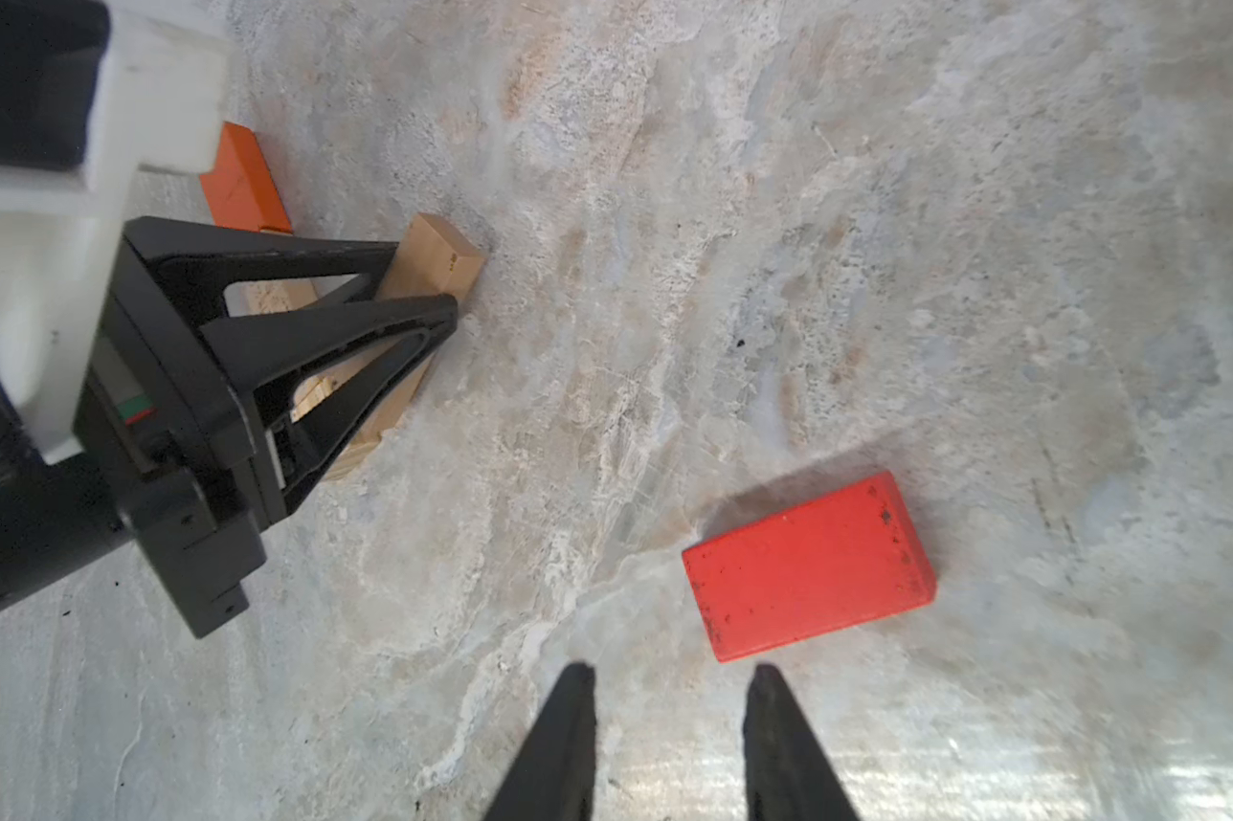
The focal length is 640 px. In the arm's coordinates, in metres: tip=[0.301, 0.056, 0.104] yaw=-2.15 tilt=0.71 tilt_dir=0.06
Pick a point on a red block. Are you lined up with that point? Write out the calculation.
Red block: pixel (828, 566)
Going straight down, the gripper lands at: (822, 571)
Error right in the picture ≈ 0.002 m
Error up in the picture ≈ 0.001 m
Picture right, in the arm's axes = (cos(yaw), sin(yaw)) = (cos(-2.15), sin(-2.15)) = (-0.547, -0.837)
Picture up, in the arm's axes = (-sin(yaw), cos(yaw)) = (0.837, -0.547)
Move = error right × picture right + error up × picture up = 0.002 × (-0.547, -0.837) + 0.001 × (0.837, -0.547) = (0.000, -0.002) m
Target = tip + move = (0.301, 0.056) + (0.000, -0.002) = (0.301, 0.054) m
Distance to move = √(0.000² + (-0.002)²) = 0.002 m
Lined up (within 0.02 m)? 0.002 < 0.02, so yes
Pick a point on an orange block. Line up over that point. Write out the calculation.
Orange block: pixel (241, 188)
Going straight down, the gripper lands at: (822, 571)
Error right in the picture ≈ -0.261 m
Error up in the picture ≈ 0.128 m
Picture right, in the arm's axes = (cos(yaw), sin(yaw)) = (cos(-2.15), sin(-2.15)) = (-0.547, -0.837)
Picture up, in the arm's axes = (-sin(yaw), cos(yaw)) = (0.837, -0.547)
Move = error right × picture right + error up × picture up = -0.261 × (-0.547, -0.837) + 0.128 × (0.837, -0.547) = (0.250, 0.148) m
Target = tip + move = (0.301, 0.056) + (0.250, 0.148) = (0.551, 0.204) m
Distance to move = √(0.250² + 0.148²) = 0.291 m
Lined up to begin with (within 0.02 m)? 0.291 ≥ 0.02, so no
